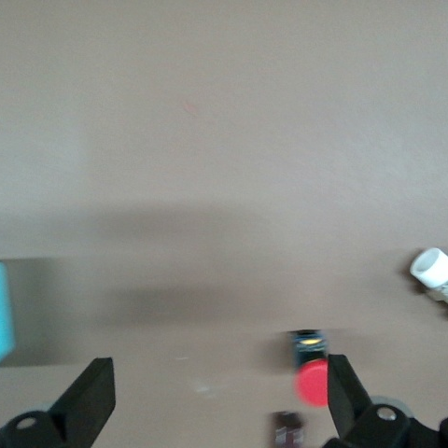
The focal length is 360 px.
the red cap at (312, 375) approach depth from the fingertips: 12cm
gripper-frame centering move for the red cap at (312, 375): 6cm right, 7cm down
